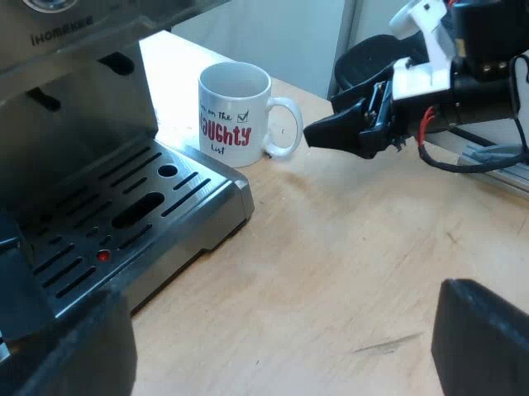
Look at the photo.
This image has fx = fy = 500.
How wide is the mug @ <235, 101> where the fingers would close on it?
To grasp the mug @ <235, 101>, the gripper must open about 11 cm.
When you look at this picture and think about how far things are from the camera, which would you say is nearer, the espresso machine @ <107, 209> or the mug @ <235, 101>?
Looking at the espresso machine @ <107, 209> and the mug @ <235, 101>, what sits nearer the lens is the espresso machine.
how far between the espresso machine @ <107, 209> and the mug @ <235, 101>
The 3D distance between the espresso machine @ <107, 209> and the mug @ <235, 101> comes to 18 cm.
